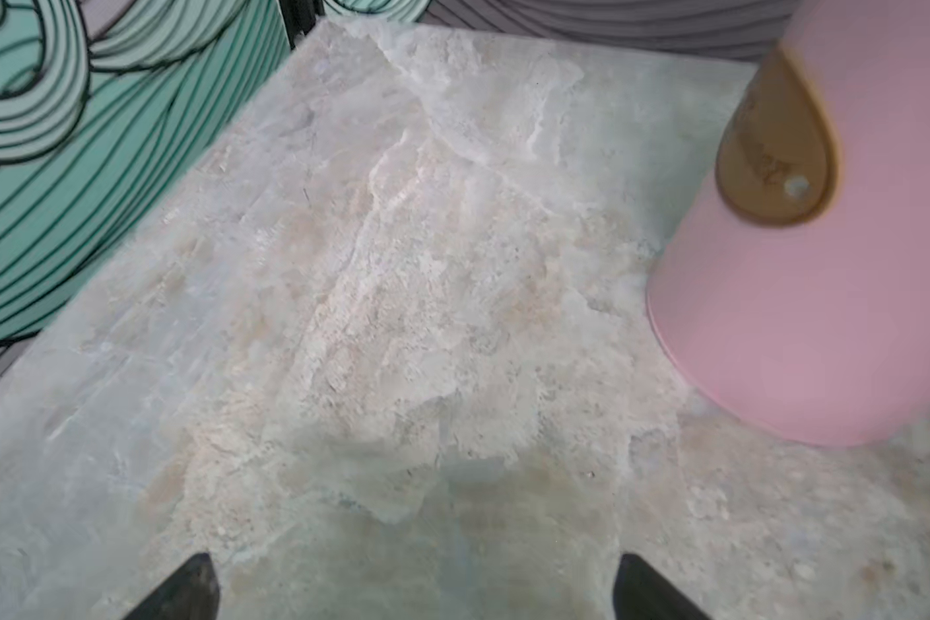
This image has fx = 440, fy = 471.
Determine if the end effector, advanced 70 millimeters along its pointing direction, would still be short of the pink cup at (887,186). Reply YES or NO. NO.
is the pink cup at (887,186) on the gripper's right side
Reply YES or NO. YES.
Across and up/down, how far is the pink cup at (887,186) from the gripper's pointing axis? Right: 111 millimeters, up: 66 millimeters.
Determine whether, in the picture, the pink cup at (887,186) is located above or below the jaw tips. Above.
